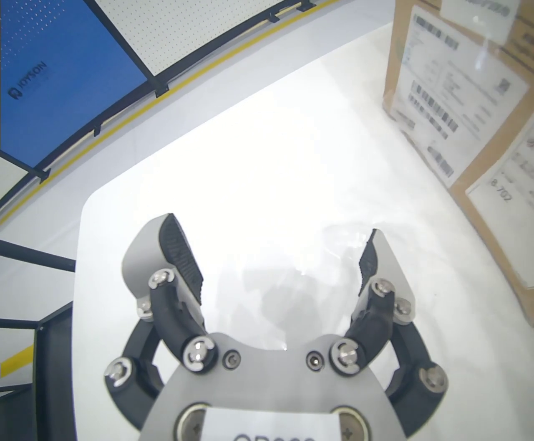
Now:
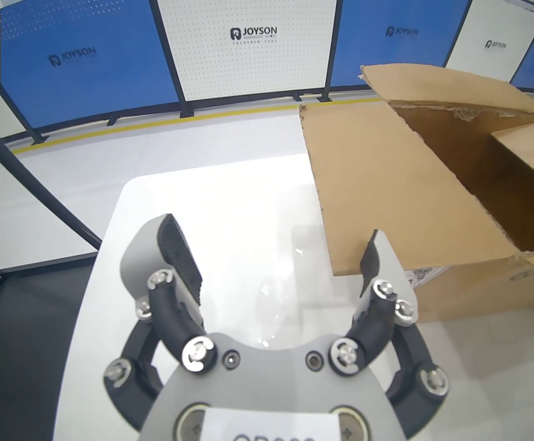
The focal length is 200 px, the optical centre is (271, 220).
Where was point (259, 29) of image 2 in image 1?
out of view
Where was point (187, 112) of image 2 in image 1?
[162, 88]
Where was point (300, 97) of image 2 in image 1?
[277, 16]
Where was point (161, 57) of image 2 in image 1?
[109, 38]
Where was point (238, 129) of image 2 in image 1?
[219, 84]
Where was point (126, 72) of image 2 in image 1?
[83, 71]
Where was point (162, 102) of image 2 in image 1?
[133, 88]
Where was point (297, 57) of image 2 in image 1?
out of view
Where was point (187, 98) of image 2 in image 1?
[154, 73]
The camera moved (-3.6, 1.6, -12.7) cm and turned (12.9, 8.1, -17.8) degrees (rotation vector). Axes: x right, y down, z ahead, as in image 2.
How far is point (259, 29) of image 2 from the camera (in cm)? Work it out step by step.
Match in image 1: out of view, so can't triangulate
Depth ≈ 166.7 cm
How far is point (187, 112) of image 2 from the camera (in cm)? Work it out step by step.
Match in image 1: (162, 88)
Lens distortion: too large to triangulate
Depth ≈ 200.5 cm
